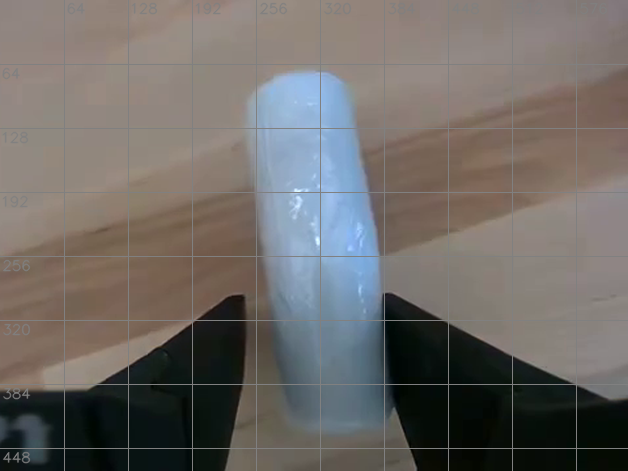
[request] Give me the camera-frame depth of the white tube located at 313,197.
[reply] Close to 9.5 cm.
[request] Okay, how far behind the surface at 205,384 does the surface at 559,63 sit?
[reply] By about 5.6 cm.
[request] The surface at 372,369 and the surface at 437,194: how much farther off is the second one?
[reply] The gap is 2.3 cm.
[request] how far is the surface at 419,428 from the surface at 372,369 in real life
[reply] Estimated: 1.5 cm.
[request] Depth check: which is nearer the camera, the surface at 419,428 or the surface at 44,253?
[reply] the surface at 419,428
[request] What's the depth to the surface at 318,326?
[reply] It's 9.2 cm away.
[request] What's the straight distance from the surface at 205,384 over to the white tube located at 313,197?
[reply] Roughly 4.7 cm.
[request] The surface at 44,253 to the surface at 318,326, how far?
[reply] Close to 8.3 cm.
